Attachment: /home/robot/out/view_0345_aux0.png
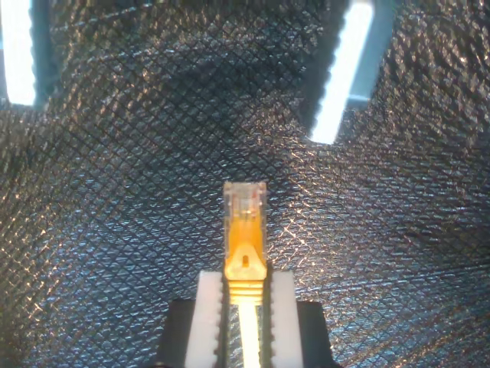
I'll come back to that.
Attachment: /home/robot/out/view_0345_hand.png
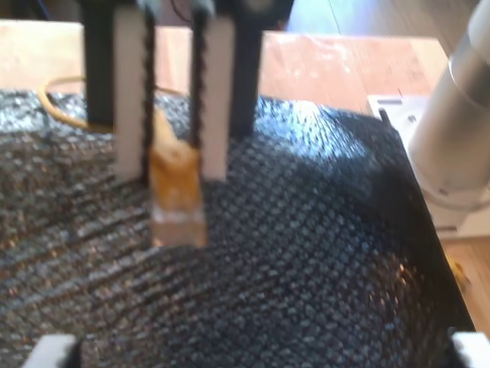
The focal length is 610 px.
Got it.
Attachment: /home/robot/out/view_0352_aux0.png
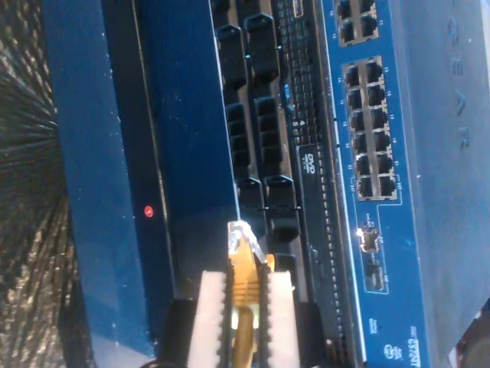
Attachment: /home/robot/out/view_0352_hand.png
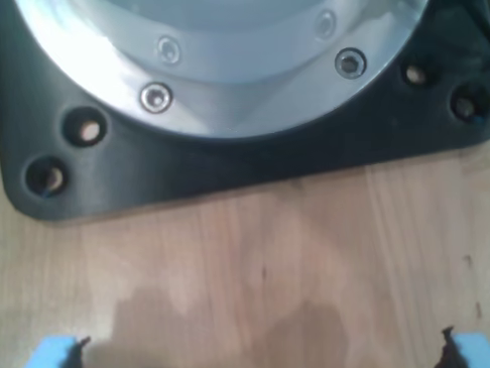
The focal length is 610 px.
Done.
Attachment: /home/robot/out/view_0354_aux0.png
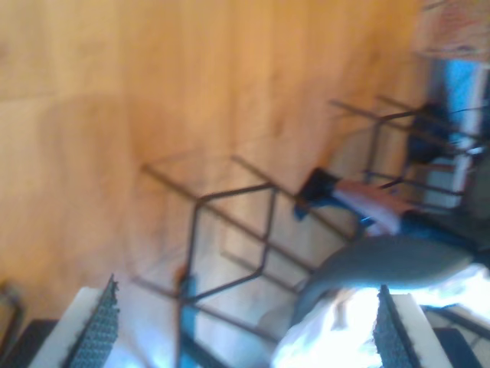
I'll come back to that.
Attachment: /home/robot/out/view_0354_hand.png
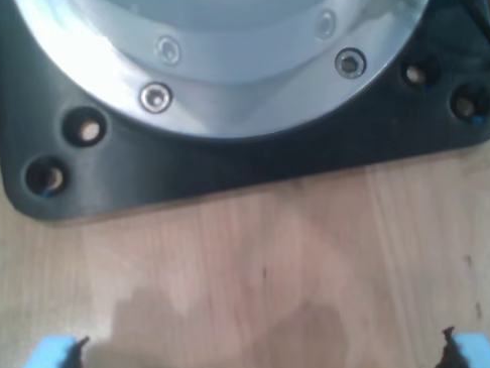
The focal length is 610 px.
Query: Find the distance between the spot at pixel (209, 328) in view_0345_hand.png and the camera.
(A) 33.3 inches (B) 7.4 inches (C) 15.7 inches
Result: C
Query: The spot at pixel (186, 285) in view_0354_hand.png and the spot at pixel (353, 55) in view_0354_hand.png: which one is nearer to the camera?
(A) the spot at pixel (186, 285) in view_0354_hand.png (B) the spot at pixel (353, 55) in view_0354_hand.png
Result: B
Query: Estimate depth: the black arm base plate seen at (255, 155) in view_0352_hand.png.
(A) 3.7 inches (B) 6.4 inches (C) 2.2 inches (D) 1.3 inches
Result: B
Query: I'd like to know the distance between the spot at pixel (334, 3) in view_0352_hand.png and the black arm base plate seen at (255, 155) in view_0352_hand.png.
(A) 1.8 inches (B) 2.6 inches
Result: B
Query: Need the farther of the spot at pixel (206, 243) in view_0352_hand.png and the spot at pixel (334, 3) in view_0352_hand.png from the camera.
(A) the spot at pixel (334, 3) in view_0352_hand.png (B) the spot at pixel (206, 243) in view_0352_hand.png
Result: B
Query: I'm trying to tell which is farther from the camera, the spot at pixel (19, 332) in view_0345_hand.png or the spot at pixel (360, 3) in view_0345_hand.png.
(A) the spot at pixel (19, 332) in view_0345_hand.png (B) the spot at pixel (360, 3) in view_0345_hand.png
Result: B
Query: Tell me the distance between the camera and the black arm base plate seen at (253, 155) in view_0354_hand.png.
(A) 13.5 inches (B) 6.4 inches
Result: B
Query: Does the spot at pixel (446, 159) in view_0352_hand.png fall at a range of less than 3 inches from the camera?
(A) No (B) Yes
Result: A
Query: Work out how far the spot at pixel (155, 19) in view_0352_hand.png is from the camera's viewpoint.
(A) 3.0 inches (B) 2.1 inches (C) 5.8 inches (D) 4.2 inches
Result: D
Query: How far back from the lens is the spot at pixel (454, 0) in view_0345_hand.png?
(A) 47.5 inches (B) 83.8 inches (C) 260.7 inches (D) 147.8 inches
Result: B
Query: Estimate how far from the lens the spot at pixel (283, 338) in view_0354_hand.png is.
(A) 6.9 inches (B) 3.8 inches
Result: A
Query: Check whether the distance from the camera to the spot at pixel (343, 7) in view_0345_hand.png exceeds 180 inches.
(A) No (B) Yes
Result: A
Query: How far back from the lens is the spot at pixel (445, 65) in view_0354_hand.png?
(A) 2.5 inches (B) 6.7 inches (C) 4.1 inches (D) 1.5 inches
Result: B
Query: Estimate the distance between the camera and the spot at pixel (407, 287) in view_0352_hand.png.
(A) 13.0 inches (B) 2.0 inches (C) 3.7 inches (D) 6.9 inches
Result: D
